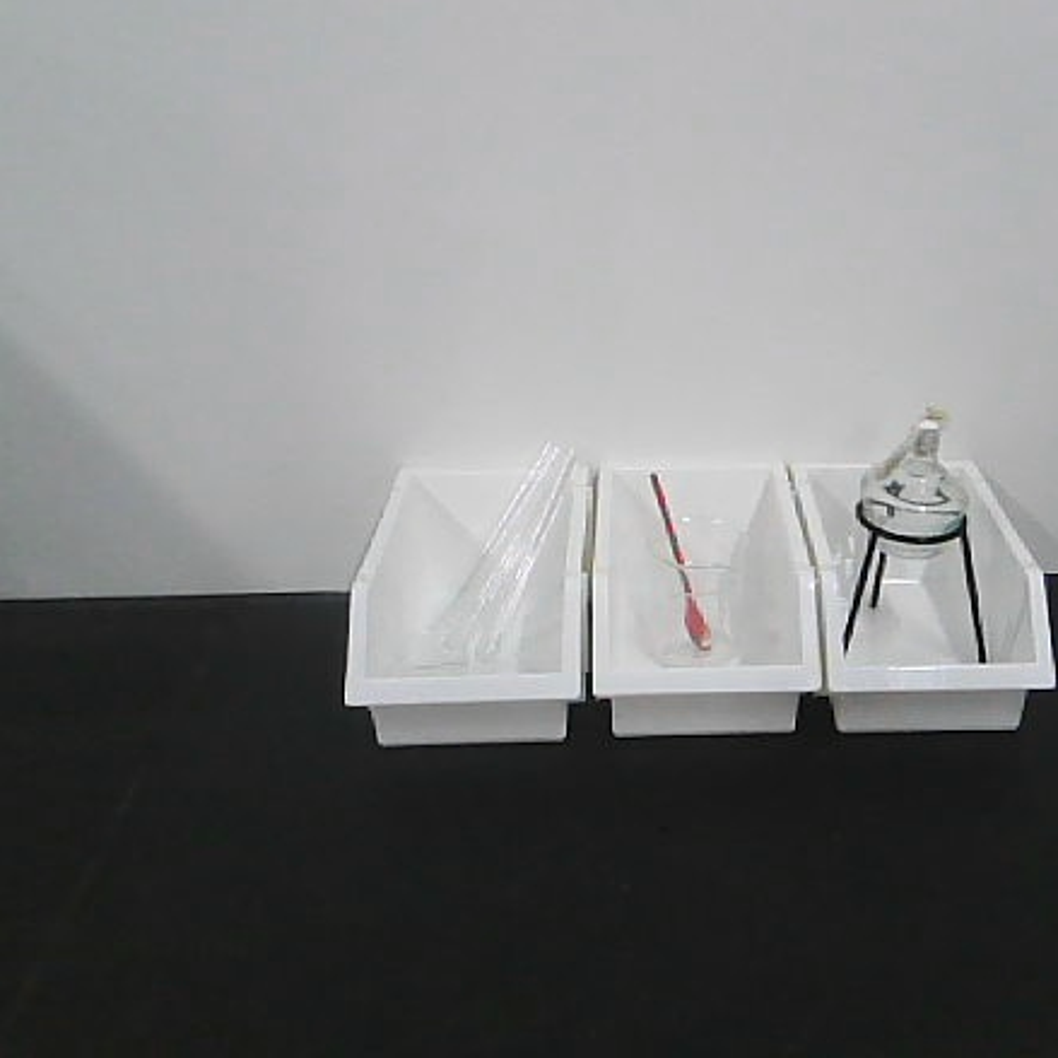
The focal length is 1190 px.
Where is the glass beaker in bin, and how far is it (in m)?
(692, 601), 0.927 m
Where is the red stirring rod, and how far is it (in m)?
(695, 615), 0.928 m
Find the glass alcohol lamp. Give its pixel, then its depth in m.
(914, 478), 0.851 m
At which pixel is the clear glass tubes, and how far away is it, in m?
(516, 555), 0.970 m
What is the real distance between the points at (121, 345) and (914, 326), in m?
0.622
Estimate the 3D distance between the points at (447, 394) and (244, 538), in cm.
22.0
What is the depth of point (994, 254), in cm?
92.0
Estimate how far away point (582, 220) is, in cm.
89.5
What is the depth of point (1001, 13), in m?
0.854
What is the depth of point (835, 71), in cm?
86.0
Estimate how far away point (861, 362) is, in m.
0.948
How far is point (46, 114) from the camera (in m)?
0.847
